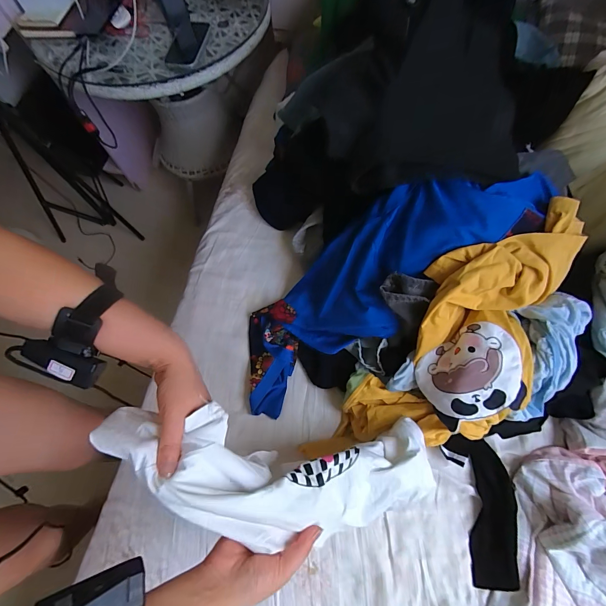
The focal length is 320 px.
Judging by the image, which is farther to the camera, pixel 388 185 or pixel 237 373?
pixel 237 373

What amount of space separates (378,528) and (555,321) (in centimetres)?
41.5

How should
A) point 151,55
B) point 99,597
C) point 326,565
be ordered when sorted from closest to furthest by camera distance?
1. point 99,597
2. point 326,565
3. point 151,55

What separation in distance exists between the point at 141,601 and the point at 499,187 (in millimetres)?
585

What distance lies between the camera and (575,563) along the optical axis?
457mm

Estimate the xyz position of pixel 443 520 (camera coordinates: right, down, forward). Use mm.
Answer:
(225, 347, 512)

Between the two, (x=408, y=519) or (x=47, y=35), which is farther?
(x=47, y=35)

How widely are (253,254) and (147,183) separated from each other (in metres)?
0.937

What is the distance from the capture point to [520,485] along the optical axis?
51.2 centimetres

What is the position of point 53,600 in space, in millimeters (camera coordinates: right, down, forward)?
(-181, 215, 231)

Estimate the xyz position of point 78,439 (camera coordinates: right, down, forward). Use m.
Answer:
(-0.383, 0.234, 0.547)

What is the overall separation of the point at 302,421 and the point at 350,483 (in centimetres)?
19.5

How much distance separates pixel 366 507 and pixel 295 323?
0.995ft

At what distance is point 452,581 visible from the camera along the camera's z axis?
1.570 feet

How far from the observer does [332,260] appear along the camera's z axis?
0.583 m

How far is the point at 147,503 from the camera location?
1.760 feet

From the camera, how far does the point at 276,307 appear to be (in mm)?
611

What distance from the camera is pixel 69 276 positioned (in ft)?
0.992

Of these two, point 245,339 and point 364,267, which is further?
point 245,339

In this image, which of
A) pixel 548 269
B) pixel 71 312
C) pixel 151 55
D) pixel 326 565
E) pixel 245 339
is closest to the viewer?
pixel 71 312

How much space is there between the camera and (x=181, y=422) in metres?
0.308

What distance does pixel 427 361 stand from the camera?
0.487 metres

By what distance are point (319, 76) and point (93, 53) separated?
0.570 metres
